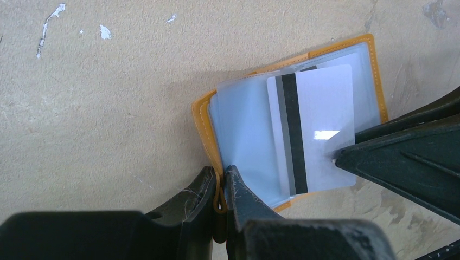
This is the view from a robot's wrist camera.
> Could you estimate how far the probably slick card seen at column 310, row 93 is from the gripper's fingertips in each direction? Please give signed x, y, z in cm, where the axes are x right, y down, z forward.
(5.8, -5.0, 0.5)
